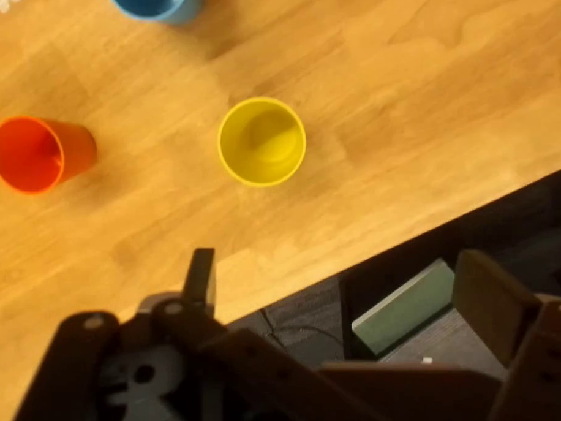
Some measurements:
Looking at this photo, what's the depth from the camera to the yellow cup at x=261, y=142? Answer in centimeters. 47.5
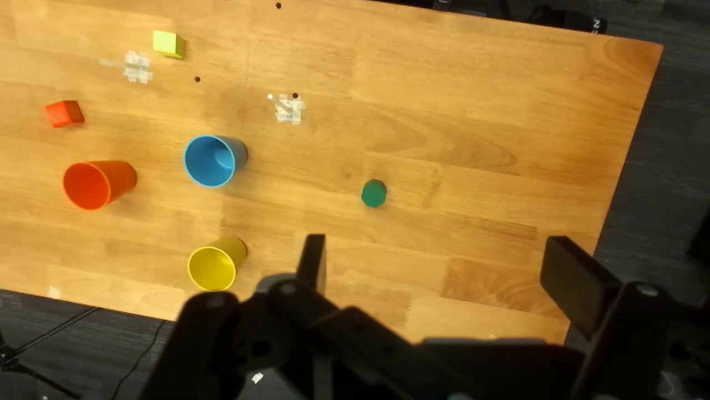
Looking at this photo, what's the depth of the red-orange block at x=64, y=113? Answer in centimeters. 65.0
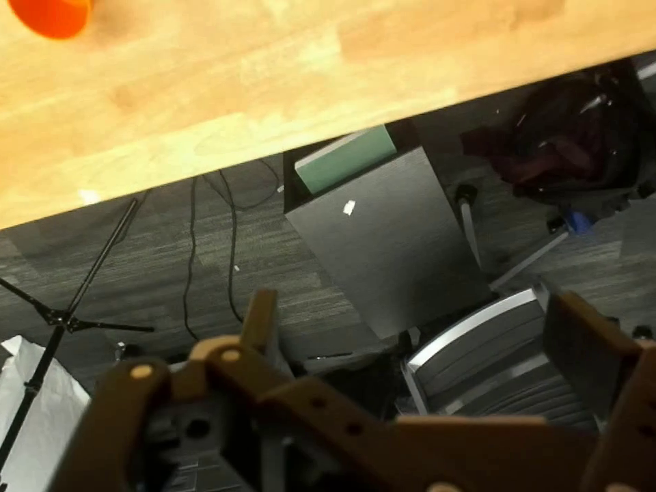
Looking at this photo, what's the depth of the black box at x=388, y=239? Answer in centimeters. 114.7
